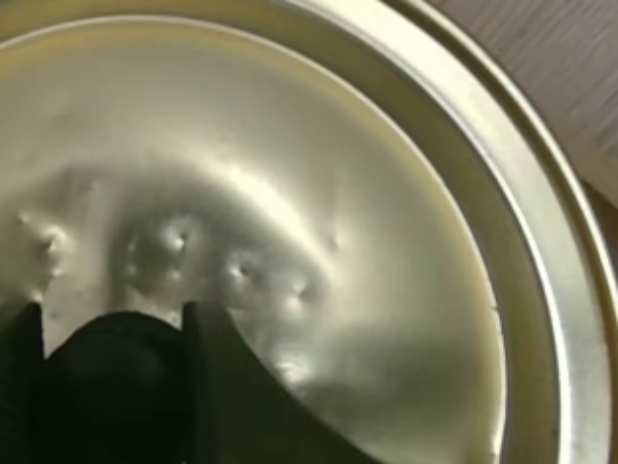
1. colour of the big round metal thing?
silvery gold
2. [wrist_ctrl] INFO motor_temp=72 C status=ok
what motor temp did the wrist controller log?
72 C
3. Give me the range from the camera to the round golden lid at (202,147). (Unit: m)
approx. 0.142 m
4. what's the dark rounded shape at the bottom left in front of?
It's in front of a shiny, dented round metal piece.
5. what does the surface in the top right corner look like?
It looks like a brownish, wood-grained surface.
